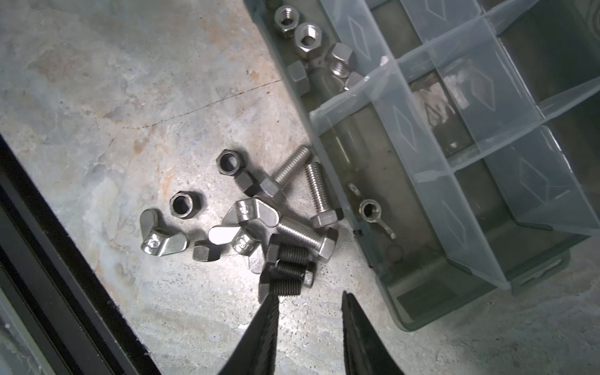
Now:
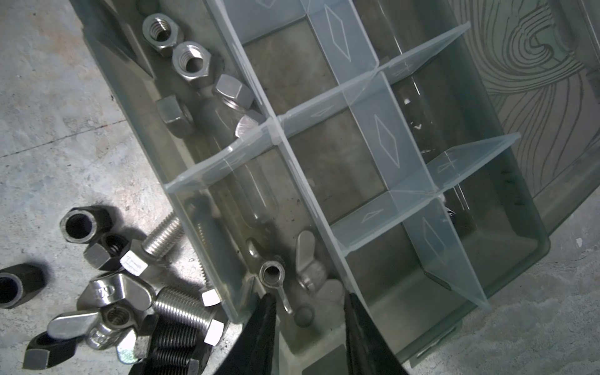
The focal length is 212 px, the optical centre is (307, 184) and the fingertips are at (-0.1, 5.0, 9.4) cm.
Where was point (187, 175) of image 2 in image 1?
[326, 106]
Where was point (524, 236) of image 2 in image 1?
out of view
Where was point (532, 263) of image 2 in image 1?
out of view
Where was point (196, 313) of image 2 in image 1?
[309, 236]
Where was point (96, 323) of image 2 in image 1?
[240, 233]
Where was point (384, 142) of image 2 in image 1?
[477, 90]
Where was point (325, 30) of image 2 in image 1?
[417, 2]
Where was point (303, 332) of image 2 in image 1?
[395, 266]
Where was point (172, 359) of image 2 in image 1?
[289, 272]
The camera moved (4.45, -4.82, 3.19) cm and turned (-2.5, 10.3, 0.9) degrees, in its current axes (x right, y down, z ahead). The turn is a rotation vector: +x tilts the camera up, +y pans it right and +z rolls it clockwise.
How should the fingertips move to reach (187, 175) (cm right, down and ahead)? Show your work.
Same point in image 1: (326, 106)
Lens distortion: small
With the camera's turn undone = (326, 106) rotated by (2.5, -10.3, -0.9) degrees = (286, 95)
Parallax in x = 286 - 187 = 99 px
Pixels from centre = 286 - 307 = -21 px
Depth = (focal length × move right - pixels from centre × move ahead) / parallax = (212 × 4.45 - (-21) × 3.19) / 99 = (943.4 - (-66.99)) / 99 = 1010.39 / 99 = 10.2 cm
Right of the camera = (x - centre x) × depth / focal length = (187 - 307) × 10.2 / 212 = -5.8 cm
Down from the camera = (y - centre y) × depth / focal length = (175 - 184) × 10.2 / 212 = -0.4 cm
From the fingertips = (right, down, depth) - fingertips = (-5.8, -0.4, 10.2) - (-0.1, 5.0, 9.4) = (-5.7, -5.4, 0.8) cm
Between the fingers? no
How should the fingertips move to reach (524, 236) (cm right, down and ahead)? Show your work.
Same point in image 1: out of view, so can't triangulate
Estimated depth ≈ 15.1 cm
Right of the camera ≈ 15.5 cm
Down from the camera ≈ 3.4 cm
From the fingertips = (right, down, depth) - fingertips = (15.5, 3.4, 15.1) - (-0.1, 5.0, 9.4) = (15.6, -1.6, 5.7) cm
Between the fingers? no
